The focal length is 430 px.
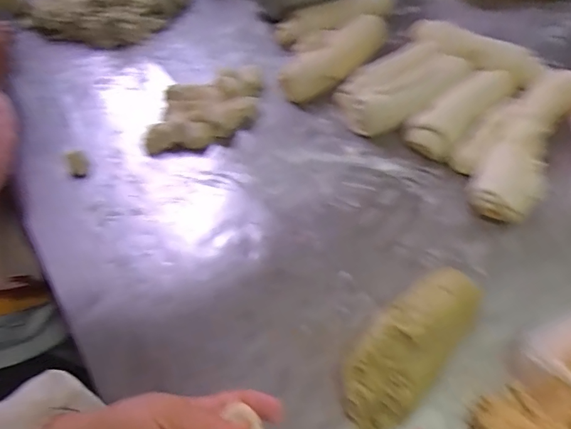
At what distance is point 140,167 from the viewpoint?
24.76 inches

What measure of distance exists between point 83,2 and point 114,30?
0.070 metres

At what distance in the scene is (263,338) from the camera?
18.53 inches

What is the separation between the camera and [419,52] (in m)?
0.669

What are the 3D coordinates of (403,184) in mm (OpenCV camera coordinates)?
(160, -41, 588)

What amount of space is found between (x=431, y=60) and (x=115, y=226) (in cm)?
51.4

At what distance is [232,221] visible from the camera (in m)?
0.559

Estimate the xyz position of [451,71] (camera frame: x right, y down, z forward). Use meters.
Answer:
(0.246, -0.213, 0.643)

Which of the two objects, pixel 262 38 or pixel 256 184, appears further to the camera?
pixel 262 38

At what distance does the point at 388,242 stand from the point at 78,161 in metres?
0.452

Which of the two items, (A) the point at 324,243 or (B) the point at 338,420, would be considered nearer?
(B) the point at 338,420

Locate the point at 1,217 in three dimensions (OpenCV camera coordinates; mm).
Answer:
(-370, 5, 565)

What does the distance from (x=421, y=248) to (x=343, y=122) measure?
218 millimetres

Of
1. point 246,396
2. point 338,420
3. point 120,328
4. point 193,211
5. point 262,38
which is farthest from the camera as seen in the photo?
point 262,38

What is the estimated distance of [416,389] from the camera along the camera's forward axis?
0.402 m

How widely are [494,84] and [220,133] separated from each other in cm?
41.4

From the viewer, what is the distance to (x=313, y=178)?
0.596m

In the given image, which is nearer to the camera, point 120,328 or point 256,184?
point 120,328

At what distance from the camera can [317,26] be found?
0.802m

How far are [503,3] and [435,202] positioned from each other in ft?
1.720

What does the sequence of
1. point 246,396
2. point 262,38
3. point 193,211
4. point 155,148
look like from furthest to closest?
point 262,38
point 155,148
point 193,211
point 246,396

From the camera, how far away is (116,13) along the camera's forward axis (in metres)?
0.794

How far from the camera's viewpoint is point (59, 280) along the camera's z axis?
0.528 m
